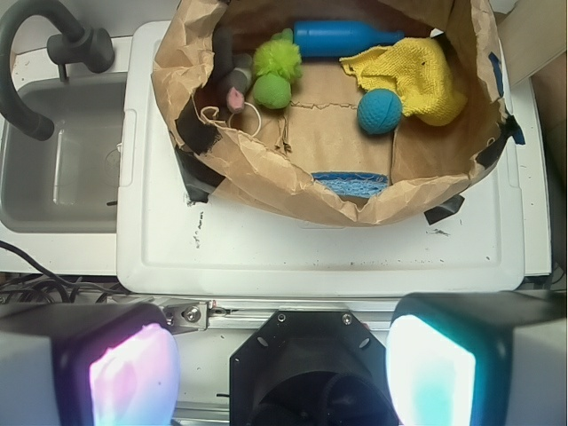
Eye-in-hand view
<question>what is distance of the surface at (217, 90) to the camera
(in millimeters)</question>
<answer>277</answer>
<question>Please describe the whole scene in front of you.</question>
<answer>An open brown paper bag, held with black tape, sits on a white surface and contains several colorful items, including a blue ball and a yellow cloth. A grey sink with a dark faucet is to the left. Two glowing gripper fingers, one pinkish and one bluish, are at the bottom of the view.</answer>
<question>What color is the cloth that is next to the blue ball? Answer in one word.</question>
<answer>Yellow</answer>
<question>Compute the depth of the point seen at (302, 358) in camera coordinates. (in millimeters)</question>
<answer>217</answer>
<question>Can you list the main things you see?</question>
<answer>Paper bag, toys, cloth, blue bottle, sponge, sink, faucet</answer>
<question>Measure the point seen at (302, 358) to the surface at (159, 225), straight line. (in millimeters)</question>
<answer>184</answer>
